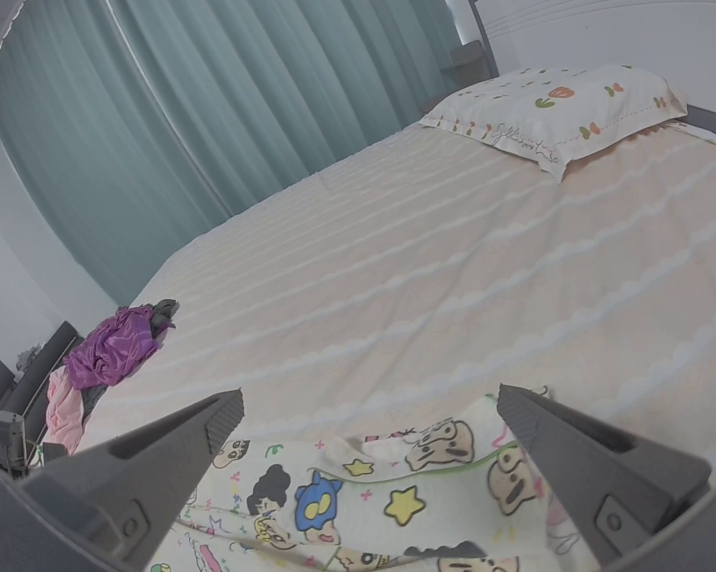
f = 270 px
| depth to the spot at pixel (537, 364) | 7.4 inches |
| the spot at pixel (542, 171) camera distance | 14.4 inches |
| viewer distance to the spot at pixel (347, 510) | 5.5 inches |
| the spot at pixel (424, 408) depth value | 8.4 inches |
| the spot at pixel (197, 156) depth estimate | 53.2 inches |
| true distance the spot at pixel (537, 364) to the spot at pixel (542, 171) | 13.6 inches |
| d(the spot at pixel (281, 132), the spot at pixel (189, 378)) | 53.0 inches |
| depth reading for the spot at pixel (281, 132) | 51.5 inches |
